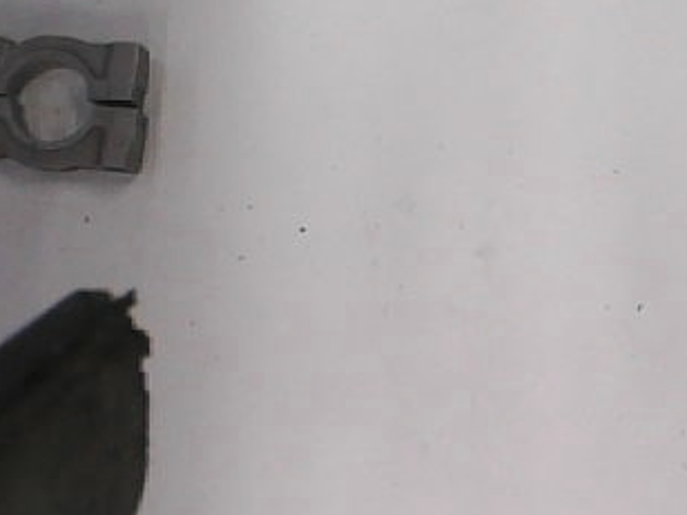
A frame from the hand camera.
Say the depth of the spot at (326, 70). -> 0.341 m
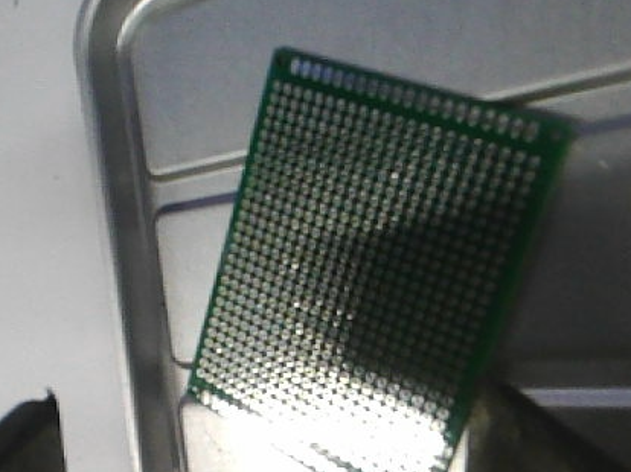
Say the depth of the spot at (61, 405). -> 0.195 m
